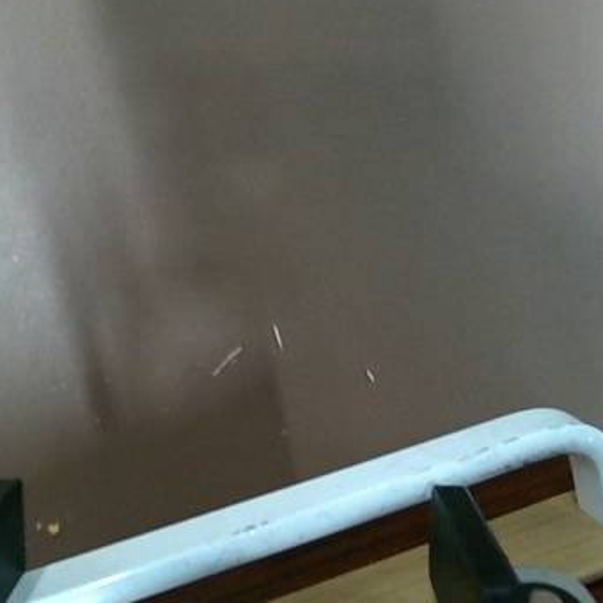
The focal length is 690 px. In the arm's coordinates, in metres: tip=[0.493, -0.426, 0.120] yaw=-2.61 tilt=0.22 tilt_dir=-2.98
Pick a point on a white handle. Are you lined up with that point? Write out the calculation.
White handle: pixel (116, 575)
Where the gripper would land: (230, 501)
Offset right in the image ≈ -0.027 m
Offset up in the image ≈ -0.005 m
Image right, in the arm's axes = (cos(yaw), sin(yaw)) = (cos(-2.61), sin(-2.61)) = (-0.862, -0.507)
Image up, in the arm's axes = (-sin(yaw), cos(yaw)) = (0.507, -0.862)
Move = offset right · image right + offset up · image up = -0.027 · (-0.862, -0.507) + (-0.005) · (0.507, -0.862) = (0.021, 0.018) m
New position = tip + move = (0.493, -0.426) + (0.021, 0.018) = (0.514, -0.408) m
Distance to move = √(0.021² + 0.018²) = 0.028 m
Lined up (within 0.02 m)? 0.028 ≥ 0.02, so no
